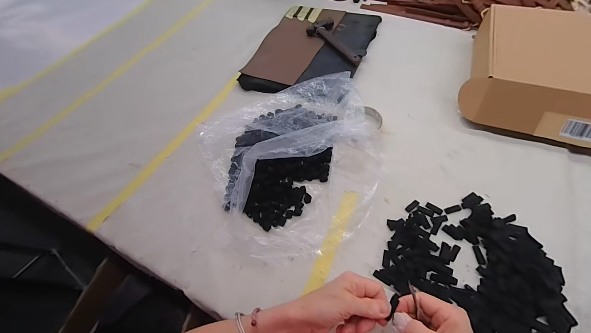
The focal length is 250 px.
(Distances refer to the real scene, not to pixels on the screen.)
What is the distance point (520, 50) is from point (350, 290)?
60.1cm

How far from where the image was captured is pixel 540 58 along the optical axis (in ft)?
1.708

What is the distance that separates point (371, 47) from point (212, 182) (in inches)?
20.43

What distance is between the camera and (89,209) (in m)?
0.512

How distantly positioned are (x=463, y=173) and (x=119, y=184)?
679 mm

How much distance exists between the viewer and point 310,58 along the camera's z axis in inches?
25.33

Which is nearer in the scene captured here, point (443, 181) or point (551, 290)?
point (551, 290)

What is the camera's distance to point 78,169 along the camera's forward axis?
56.6 cm

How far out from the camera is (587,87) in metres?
0.480

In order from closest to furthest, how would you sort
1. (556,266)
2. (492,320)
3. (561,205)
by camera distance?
(492,320) < (556,266) < (561,205)

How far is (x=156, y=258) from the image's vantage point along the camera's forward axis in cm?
42.9

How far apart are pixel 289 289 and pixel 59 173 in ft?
1.869

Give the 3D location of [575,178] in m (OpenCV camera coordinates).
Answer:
(0.482, 0.020, 0.438)

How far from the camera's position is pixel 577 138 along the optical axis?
1.470 ft

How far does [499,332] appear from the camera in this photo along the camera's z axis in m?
0.328

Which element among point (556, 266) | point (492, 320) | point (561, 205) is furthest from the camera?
point (561, 205)

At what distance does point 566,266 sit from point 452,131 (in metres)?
0.264

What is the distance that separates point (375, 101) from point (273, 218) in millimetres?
343

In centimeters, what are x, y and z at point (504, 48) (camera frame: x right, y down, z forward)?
(43.6, -24.6, 53.0)

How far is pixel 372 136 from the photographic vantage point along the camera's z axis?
41.6 cm

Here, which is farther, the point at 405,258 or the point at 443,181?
the point at 443,181

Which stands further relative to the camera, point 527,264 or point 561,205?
point 561,205

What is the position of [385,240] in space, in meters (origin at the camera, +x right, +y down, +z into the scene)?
(0.143, 0.117, 0.404)
